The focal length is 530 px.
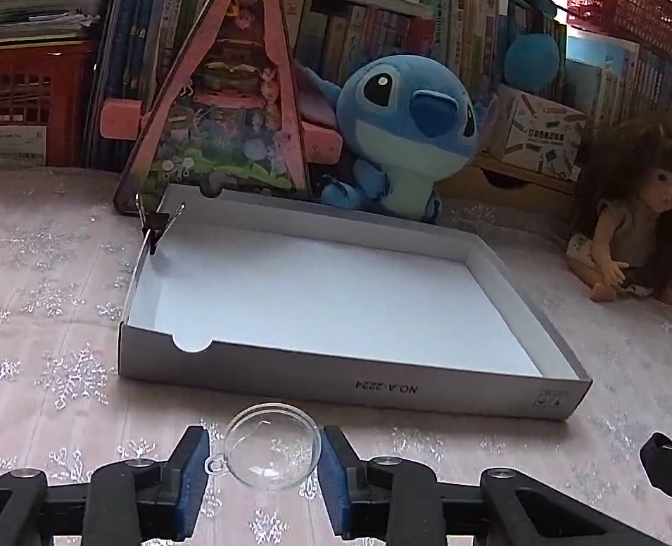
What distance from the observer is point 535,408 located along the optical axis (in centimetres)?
32.0

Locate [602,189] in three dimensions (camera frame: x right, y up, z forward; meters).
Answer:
(0.335, 0.108, 0.593)

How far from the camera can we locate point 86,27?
1.397ft

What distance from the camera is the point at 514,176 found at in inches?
25.26

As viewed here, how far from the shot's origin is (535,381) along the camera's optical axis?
30.7cm

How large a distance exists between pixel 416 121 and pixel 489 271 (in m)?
0.153

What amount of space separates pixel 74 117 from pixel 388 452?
0.435 m

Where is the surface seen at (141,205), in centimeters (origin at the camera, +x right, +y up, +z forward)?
(-17.1, 6.2, 44.5)

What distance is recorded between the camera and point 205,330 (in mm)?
316

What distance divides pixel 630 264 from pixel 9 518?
27.36 inches

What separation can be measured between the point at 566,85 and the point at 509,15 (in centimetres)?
13.3

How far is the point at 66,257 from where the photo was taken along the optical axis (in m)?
0.348

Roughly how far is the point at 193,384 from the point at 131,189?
239 mm

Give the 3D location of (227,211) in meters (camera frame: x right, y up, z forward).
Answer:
(-0.095, 0.055, 0.457)

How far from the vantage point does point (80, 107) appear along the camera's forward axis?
474 millimetres

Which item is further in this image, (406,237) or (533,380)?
(406,237)

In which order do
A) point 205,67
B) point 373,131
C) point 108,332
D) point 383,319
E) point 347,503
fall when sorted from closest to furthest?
point 347,503 → point 108,332 → point 383,319 → point 205,67 → point 373,131

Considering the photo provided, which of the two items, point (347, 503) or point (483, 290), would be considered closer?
point (347, 503)

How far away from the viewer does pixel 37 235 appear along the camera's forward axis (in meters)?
0.364

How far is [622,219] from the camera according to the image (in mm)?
589

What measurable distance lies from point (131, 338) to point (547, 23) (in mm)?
645

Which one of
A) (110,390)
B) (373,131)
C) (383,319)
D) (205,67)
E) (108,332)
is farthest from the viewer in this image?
(373,131)

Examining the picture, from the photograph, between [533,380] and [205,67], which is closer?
[533,380]
